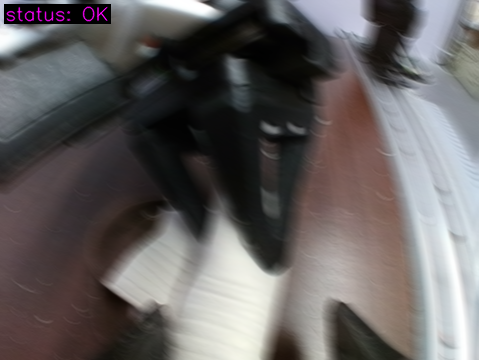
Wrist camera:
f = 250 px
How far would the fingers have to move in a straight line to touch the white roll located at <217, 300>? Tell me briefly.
Roughly 15 millimeters.
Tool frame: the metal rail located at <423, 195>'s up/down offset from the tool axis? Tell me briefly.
Target offset 5 millimeters up.
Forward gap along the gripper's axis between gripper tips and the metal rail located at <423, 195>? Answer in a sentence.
It's 100 millimeters.
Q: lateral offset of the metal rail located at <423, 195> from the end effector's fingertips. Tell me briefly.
Estimate: 149 millimeters right.
